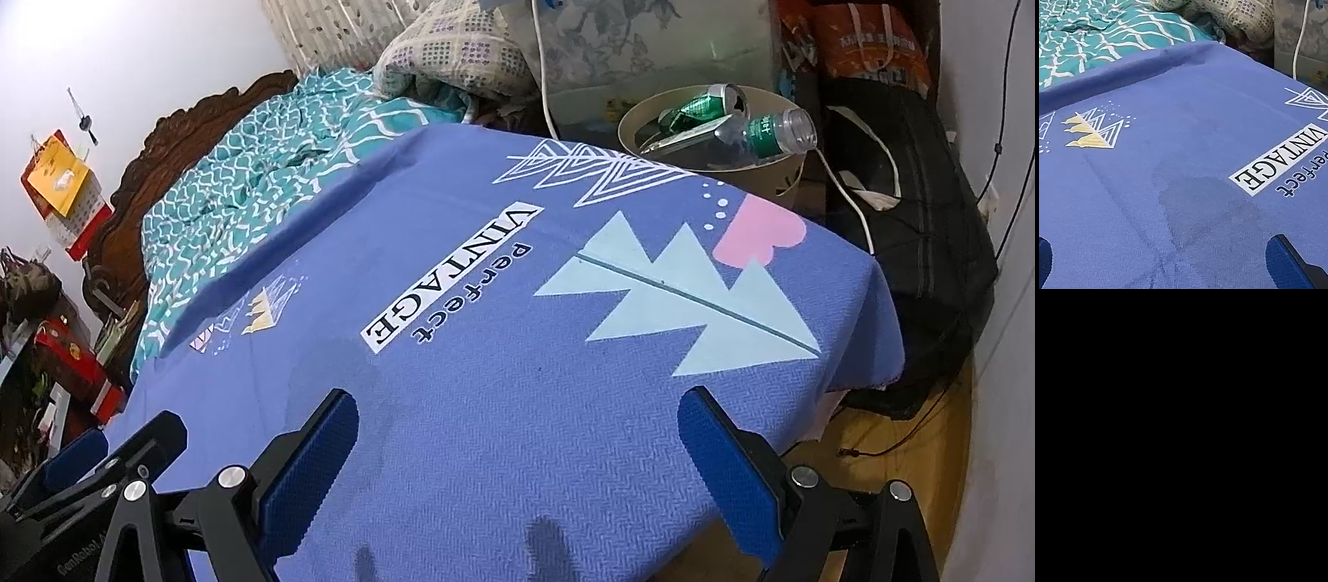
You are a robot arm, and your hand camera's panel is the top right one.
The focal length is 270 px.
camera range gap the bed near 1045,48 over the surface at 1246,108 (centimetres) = 44.0
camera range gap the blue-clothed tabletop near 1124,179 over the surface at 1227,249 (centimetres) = 7.7
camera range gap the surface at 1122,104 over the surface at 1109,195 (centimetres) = 17.2
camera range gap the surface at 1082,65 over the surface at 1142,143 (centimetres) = 22.8
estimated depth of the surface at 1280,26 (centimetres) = 64.3
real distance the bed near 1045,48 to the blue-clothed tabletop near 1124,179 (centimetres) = 80.0
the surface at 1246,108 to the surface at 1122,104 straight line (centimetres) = 20.6
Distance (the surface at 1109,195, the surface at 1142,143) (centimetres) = 9.7
